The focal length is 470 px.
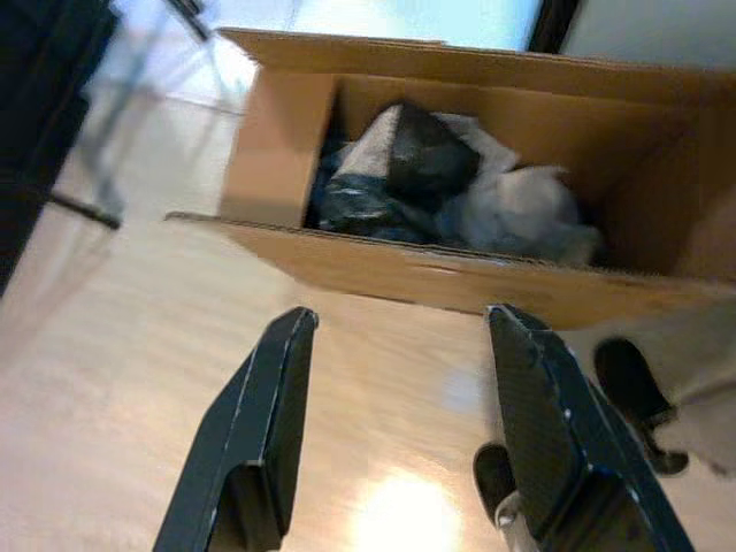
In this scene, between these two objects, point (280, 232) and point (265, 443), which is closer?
point (265, 443)

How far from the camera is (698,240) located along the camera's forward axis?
0.391 metres

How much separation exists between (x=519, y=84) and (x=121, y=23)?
82.4 centimetres

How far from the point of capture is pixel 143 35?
2.870ft

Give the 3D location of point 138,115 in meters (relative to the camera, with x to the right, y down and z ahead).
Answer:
(-0.422, -0.289, 0.849)

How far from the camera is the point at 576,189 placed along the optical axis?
596 millimetres

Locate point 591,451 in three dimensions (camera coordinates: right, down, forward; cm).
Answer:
(3.1, 2.5, 6.6)

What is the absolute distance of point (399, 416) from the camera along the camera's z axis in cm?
70.1

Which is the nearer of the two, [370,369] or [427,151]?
[427,151]

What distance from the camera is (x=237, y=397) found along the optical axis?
0.244 ft

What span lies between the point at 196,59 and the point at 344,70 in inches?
21.16

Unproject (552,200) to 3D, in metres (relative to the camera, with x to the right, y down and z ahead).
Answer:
(0.221, -0.090, 0.571)

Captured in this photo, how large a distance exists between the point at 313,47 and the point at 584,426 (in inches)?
15.84

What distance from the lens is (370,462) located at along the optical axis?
0.692m

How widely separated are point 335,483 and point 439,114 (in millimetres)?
533

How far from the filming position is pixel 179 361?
0.759m

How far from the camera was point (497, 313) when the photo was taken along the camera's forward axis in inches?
4.22

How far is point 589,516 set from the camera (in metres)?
0.068

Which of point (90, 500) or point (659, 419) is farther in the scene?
point (90, 500)

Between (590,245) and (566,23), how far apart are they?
9.96 inches

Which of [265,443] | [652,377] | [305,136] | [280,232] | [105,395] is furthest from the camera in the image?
[105,395]

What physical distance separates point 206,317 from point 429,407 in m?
0.383

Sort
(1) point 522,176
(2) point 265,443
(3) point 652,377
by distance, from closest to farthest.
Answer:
(2) point 265,443, (1) point 522,176, (3) point 652,377
